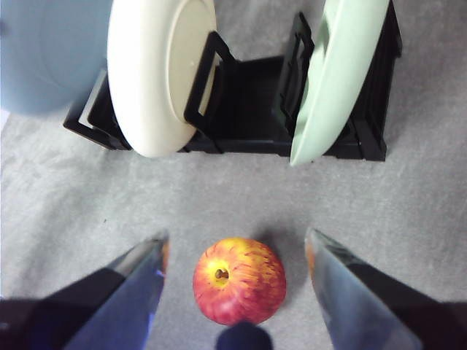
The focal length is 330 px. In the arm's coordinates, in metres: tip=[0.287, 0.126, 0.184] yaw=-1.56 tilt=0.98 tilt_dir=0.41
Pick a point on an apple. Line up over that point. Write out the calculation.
Apple: pixel (237, 281)
Going straight down, the gripper lands at: (342, 296)
Offset right in the picture ≈ -0.062 m
Offset up in the picture ≈ 0.007 m
Picture right, in the arm's axes = (cos(yaw), sin(yaw)) = (cos(-1.56), sin(-1.56)) = (0.011, -1.000)
Picture up, in the arm's axes = (-sin(yaw), cos(yaw)) = (1.000, 0.011)
Move = offset right × picture right + offset up × picture up = -0.062 × (0.011, -1.000) + 0.007 × (1.000, 0.011) = (0.006, 0.062) m
Goal = tip + move = (0.287, 0.126) + (0.006, 0.062) = (0.293, 0.188) m
Length of the move = √(0.006² + 0.062²) = 0.062 m
Lined up before moving (within 0.02 m)? 0.062 ≥ 0.02, so no
